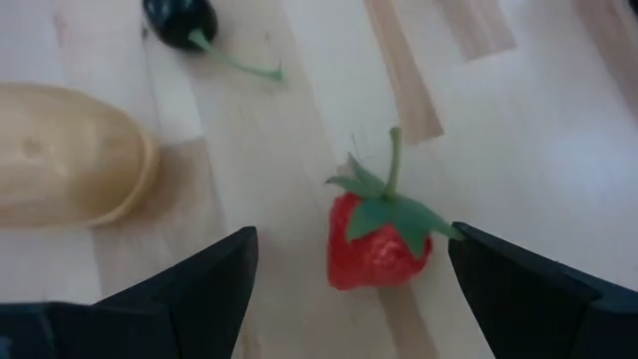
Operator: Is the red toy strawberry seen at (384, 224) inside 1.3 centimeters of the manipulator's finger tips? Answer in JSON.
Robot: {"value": false}
